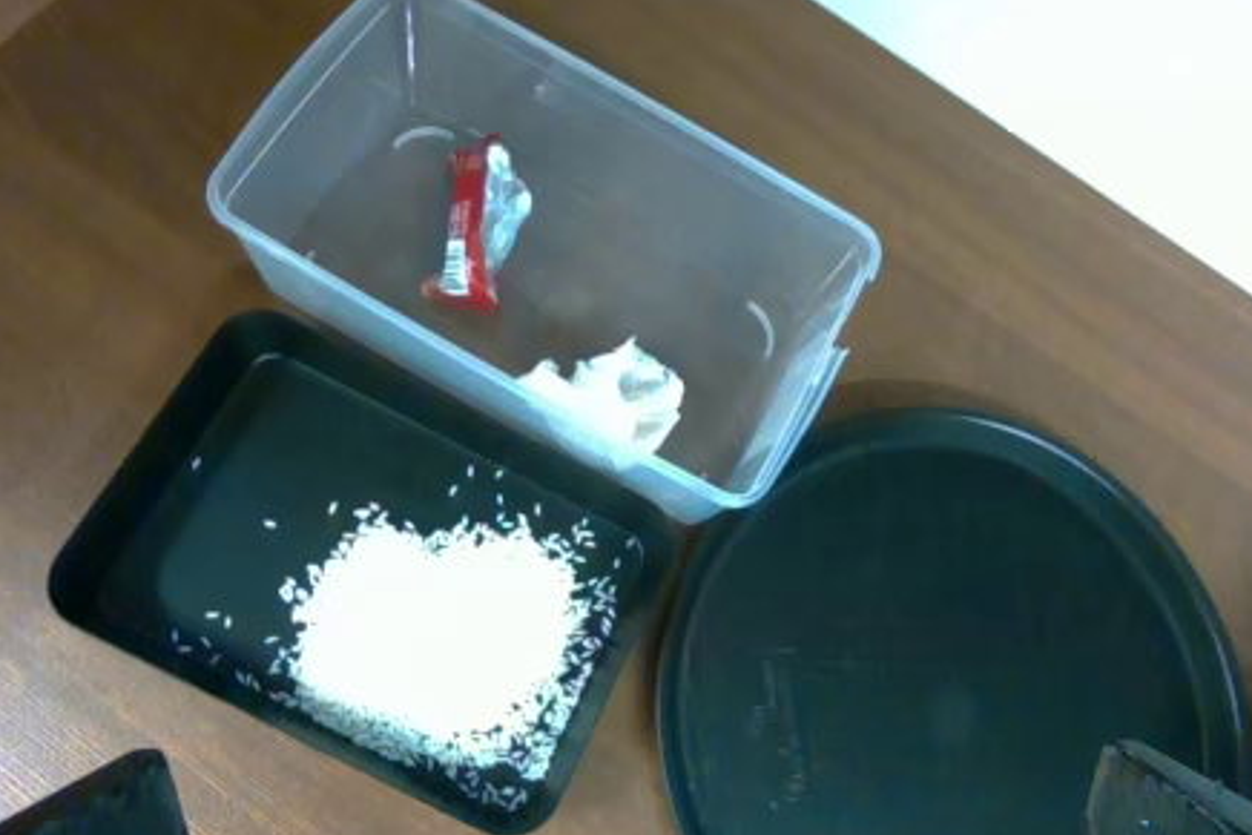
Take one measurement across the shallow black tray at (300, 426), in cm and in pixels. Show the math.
Physical size ≈ 27.6 cm
Opposite edges: (139, 445), (609, 691)
Size in pixels = √((609 - 139)² + (691 - 445)²) = 530 px
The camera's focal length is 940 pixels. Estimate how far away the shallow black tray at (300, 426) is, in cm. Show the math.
Distance from the camera = focal length × physical size / size in pixels = 940 × 27.6 / 530 = 49.0 cm
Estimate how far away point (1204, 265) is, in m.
0.692
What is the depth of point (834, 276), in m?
0.550
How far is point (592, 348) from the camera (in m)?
0.575
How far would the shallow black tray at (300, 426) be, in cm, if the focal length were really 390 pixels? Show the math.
Distance from the camera = focal length × physical size / size in pixels = 390 × 27.6 / 530 = 20.3 cm
